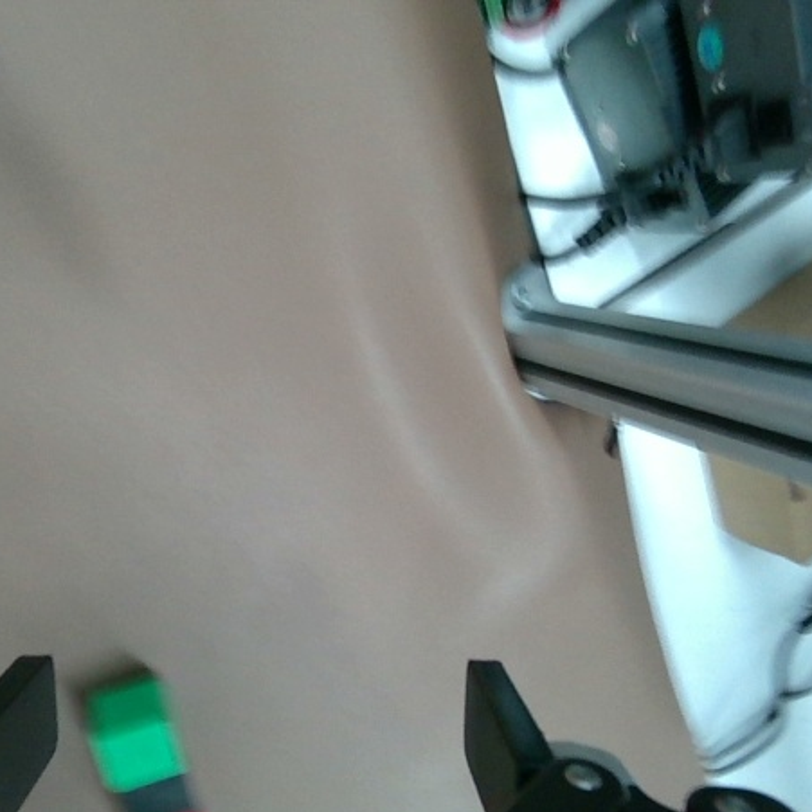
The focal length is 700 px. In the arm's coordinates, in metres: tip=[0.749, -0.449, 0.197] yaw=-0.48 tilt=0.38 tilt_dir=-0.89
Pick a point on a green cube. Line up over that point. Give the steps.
Green cube: at (134, 742)
Where the gripper would land: (145, 477)
Offset right in the picture ≈ -0.020 m
Offset up in the picture ≈ -0.122 m
Picture right, in the arm's axes = (cos(yaw), sin(yaw)) = (cos(-0.48), sin(-0.48)) = (0.887, -0.462)
Picture up, in the arm's axes = (-sin(yaw), cos(yaw)) = (0.462, 0.887)
Move = offset right · picture right + offset up · picture up = -0.020 · (0.887, -0.462) + (-0.122) · (0.462, 0.887) = (-0.074, -0.099) m
Goal = tip + move = (0.749, -0.449) + (-0.074, -0.099) = (0.675, -0.548) m
Length of the move = √((-0.074)² + (-0.099)²) = 0.124 m
Lined up before the move (within 0.02 m)? 0.124 ≥ 0.02, so no
